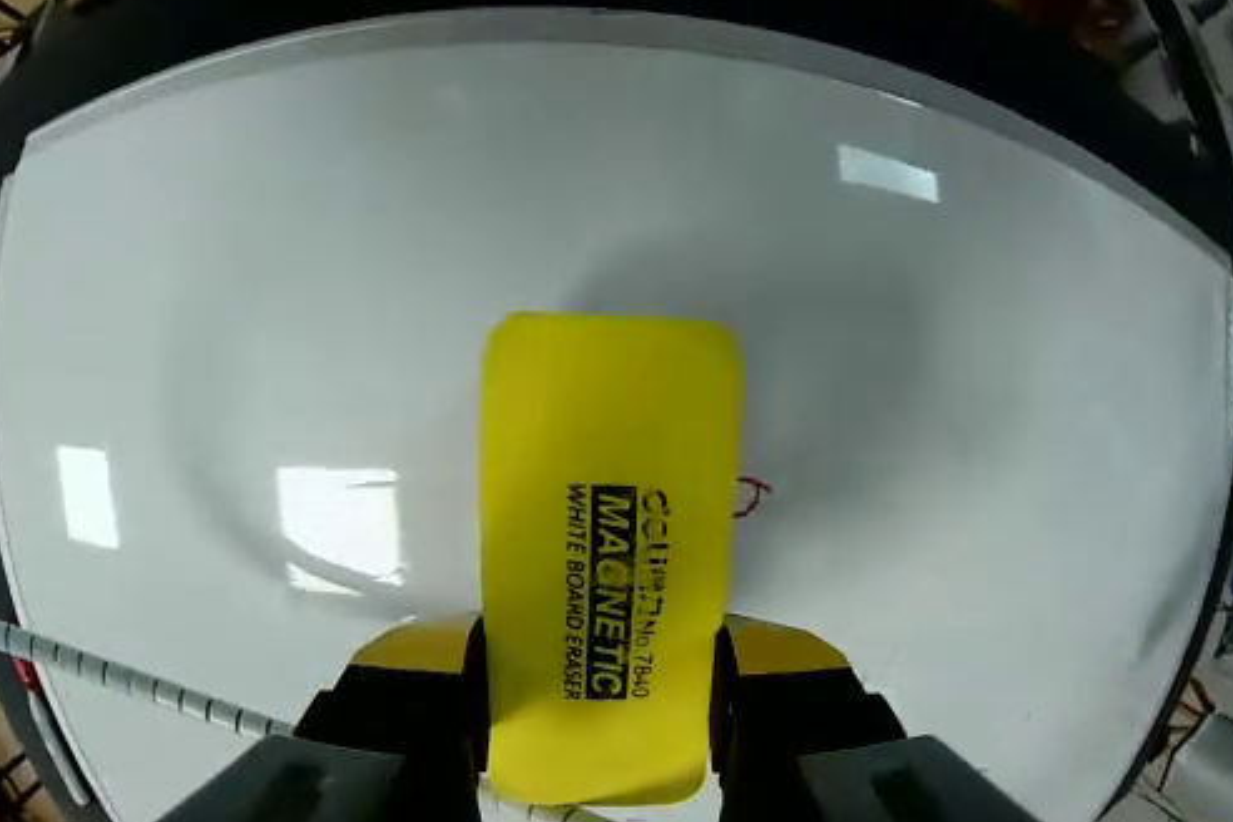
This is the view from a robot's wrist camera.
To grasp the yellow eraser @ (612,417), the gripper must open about 4 centimetres.
